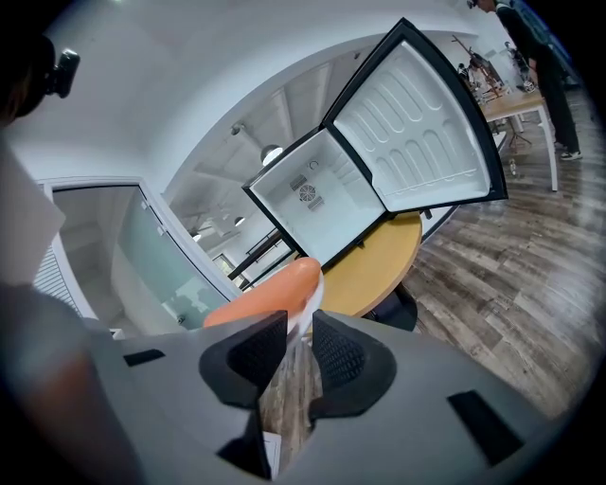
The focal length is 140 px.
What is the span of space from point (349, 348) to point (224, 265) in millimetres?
5479

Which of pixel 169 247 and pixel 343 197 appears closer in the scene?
pixel 343 197

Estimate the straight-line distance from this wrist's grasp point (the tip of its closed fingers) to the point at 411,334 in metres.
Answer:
0.08

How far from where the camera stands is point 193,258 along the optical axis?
3.653 ft

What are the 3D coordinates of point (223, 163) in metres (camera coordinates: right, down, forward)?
(-2.078, -2.019, 3.243)

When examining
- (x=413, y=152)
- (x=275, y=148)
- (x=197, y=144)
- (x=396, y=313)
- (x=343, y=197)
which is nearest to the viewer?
(x=413, y=152)

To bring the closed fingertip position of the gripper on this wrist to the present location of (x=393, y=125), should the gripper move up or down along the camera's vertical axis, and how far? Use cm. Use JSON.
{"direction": "up", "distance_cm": 36.6}

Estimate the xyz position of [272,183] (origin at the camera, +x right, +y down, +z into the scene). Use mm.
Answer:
(-135, -251, 605)

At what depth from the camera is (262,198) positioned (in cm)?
52.5

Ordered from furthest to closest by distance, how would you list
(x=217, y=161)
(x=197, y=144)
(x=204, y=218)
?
(x=204, y=218) → (x=217, y=161) → (x=197, y=144)

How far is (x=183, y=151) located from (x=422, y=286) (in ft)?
7.80

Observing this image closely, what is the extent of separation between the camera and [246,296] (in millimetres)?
134

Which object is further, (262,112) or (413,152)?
(262,112)

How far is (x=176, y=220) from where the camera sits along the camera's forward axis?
3.725 ft

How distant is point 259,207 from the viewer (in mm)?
518

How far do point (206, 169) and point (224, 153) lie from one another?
1.914 ft

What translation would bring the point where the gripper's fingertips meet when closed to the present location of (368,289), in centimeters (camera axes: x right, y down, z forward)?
(19.5, 8.8, 26.6)

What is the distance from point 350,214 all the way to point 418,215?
1.200ft

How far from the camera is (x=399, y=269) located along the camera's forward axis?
0.34m

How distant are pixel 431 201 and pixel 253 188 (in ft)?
1.93

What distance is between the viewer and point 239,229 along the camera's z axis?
4789mm

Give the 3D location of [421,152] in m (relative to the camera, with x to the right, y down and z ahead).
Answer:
(0.322, -0.234, 0.283)

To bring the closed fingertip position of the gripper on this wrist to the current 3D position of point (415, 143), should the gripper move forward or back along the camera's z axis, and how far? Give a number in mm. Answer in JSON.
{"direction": "forward", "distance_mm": 174}

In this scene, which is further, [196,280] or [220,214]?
[220,214]

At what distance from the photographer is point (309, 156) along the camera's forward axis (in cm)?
64.2

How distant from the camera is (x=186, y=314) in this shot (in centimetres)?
123.1

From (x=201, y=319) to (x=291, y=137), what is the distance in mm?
4651
